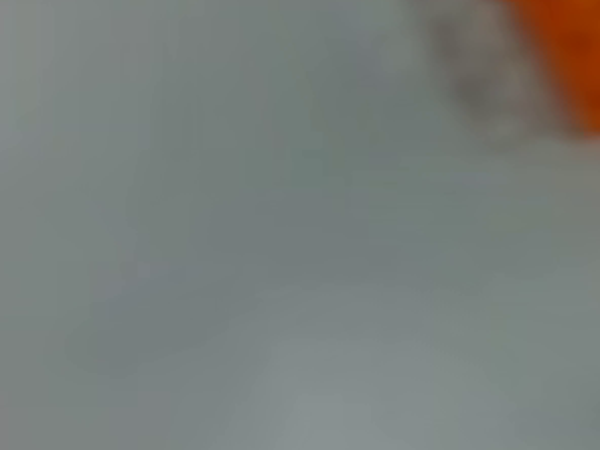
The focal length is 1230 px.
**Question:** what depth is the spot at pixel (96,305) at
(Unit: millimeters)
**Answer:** 413 mm

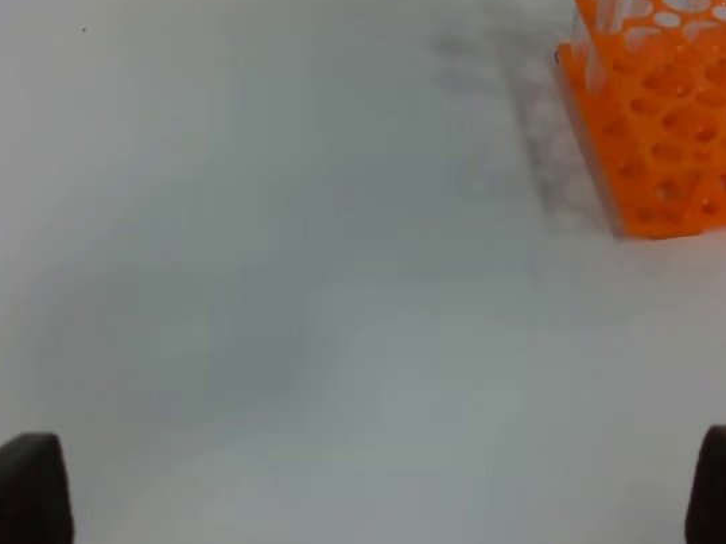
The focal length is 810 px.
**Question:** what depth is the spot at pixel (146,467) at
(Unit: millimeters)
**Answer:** 347 mm

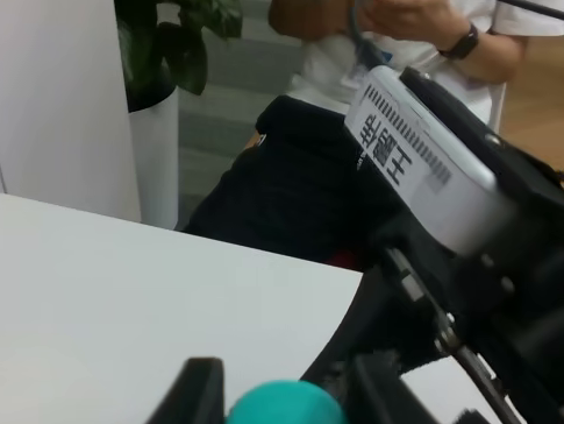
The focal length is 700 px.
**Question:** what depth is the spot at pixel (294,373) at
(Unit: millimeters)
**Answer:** 548 mm

